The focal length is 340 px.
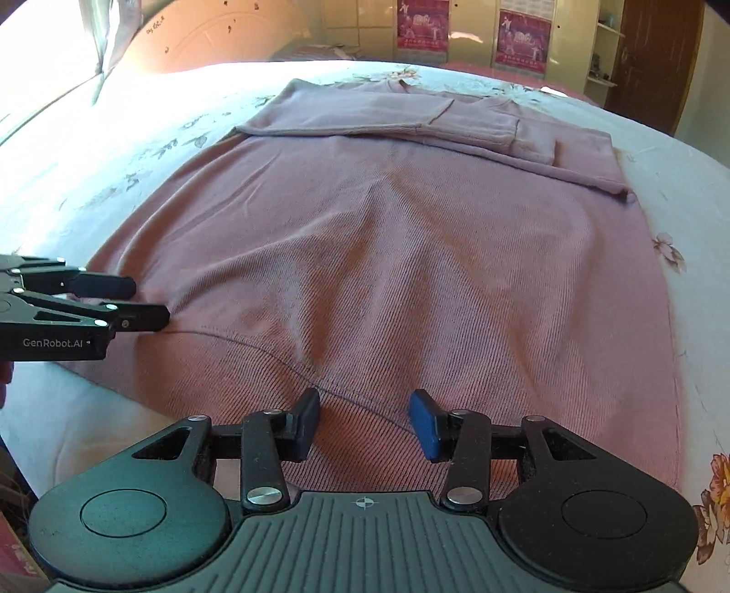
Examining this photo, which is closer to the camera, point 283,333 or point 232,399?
point 232,399

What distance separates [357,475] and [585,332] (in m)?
0.158

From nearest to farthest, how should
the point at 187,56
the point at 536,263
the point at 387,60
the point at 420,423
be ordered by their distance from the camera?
the point at 420,423 < the point at 536,263 < the point at 187,56 < the point at 387,60

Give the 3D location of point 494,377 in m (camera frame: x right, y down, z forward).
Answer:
(0.066, 0.032, 0.164)

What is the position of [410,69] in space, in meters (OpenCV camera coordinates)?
(0.091, -0.501, 0.558)

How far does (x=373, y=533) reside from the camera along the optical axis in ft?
0.159

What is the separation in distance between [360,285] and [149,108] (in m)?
0.752

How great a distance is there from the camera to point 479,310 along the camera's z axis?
18.7cm

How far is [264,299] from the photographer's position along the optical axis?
7.94 inches

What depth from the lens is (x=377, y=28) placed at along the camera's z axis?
6.448 ft

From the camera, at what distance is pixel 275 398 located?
6.49 inches

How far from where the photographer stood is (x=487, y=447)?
7.6 cm

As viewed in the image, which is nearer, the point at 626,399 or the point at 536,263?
the point at 626,399

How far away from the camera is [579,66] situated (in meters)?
1.676

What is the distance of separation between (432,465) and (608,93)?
135.85 inches

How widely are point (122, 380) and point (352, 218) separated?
0.195 metres

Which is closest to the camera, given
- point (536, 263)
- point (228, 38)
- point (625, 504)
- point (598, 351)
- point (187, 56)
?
point (625, 504)

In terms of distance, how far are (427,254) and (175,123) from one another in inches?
21.70

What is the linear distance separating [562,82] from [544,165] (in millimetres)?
2623

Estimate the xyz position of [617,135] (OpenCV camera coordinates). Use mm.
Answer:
(421, -301, 395)

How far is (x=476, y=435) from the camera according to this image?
8.2cm

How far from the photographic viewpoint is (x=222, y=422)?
158 mm

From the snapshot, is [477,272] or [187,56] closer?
[477,272]
